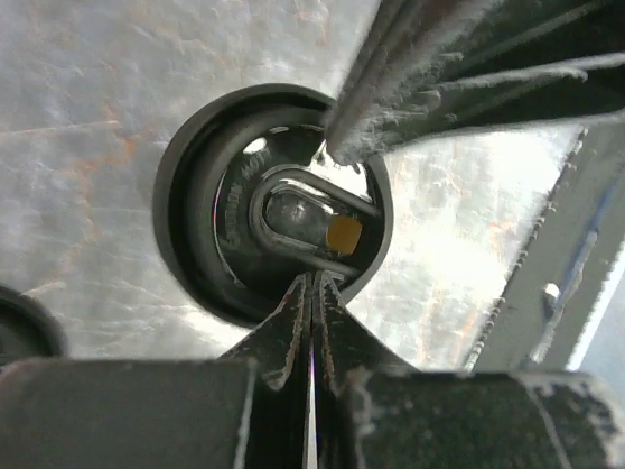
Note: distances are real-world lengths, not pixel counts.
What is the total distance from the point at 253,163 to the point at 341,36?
17.3 centimetres

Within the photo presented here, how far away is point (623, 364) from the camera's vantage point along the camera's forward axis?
44.3cm

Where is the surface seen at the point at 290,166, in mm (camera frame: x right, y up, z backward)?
(-7, 22, -144)

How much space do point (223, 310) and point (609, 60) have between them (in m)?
0.126

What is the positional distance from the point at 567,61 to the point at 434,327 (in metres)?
0.270

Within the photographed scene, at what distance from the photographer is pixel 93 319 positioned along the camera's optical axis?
239 mm

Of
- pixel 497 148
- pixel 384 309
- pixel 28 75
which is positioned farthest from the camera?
pixel 497 148

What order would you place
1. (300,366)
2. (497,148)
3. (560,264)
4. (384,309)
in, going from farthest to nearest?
(560,264) → (497,148) → (384,309) → (300,366)

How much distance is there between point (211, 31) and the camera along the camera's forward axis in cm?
24.3

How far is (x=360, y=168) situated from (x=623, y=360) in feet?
1.455

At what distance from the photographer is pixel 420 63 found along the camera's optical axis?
0.094 metres

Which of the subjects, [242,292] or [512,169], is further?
[512,169]

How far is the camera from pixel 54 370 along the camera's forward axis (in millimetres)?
34

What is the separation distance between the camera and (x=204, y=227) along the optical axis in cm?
13.5

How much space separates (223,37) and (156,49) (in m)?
0.038

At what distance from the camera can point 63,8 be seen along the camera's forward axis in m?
0.214

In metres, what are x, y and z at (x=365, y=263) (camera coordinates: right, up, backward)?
(0.019, -0.010, -0.158)

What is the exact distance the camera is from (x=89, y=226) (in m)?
0.232

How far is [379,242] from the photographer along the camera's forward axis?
15.9 centimetres

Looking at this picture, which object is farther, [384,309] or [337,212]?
[384,309]

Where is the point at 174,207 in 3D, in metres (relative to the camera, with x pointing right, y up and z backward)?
(-0.043, 0.009, -0.137)

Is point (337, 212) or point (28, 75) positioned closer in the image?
point (337, 212)

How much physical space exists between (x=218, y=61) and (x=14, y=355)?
0.600ft
